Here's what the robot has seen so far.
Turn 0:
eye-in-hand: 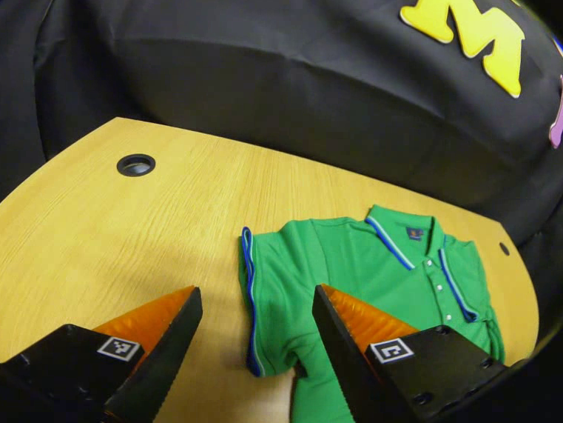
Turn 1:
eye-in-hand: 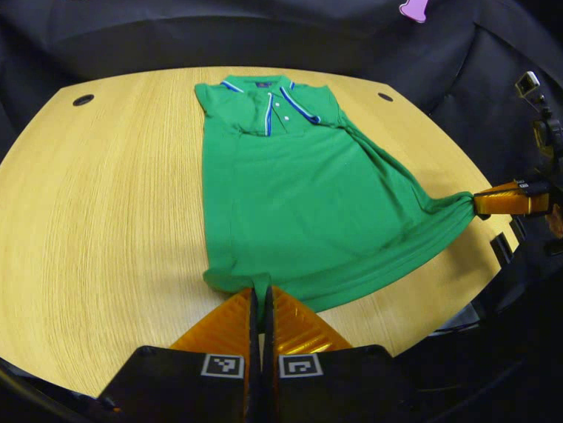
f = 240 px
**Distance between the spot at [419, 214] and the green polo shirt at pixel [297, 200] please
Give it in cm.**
18.6

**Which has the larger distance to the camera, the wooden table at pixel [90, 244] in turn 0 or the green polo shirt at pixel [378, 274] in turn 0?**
green polo shirt

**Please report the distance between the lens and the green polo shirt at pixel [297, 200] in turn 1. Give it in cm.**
27.7

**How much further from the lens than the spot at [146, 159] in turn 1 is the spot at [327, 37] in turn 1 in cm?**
21.9

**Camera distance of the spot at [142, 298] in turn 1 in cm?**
17.7

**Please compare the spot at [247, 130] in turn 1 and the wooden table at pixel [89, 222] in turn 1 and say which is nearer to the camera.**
wooden table at pixel [89, 222] in turn 1

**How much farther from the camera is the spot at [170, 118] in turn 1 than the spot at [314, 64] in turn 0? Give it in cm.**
4.3

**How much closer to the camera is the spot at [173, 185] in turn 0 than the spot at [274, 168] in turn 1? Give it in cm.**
5.6

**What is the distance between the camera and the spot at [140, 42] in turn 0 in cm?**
23.6

